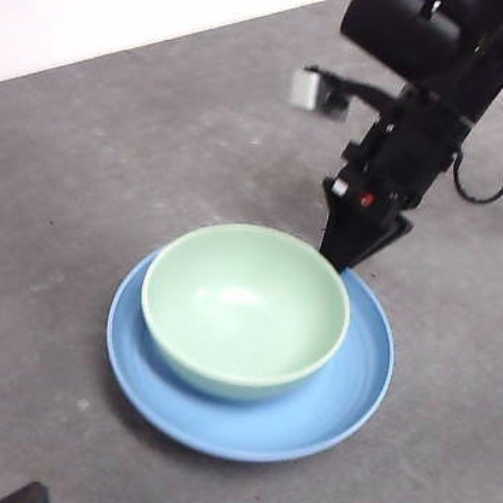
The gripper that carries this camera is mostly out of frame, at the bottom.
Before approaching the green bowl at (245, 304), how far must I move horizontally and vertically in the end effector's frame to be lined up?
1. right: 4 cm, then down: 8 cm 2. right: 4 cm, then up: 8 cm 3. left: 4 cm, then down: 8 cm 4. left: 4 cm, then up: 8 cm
3
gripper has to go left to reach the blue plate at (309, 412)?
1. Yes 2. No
2
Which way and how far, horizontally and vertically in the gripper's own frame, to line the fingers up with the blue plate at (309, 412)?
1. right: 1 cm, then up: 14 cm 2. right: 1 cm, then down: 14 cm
2
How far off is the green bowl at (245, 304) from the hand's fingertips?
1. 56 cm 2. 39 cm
2
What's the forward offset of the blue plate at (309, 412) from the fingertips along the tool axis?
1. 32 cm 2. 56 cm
1
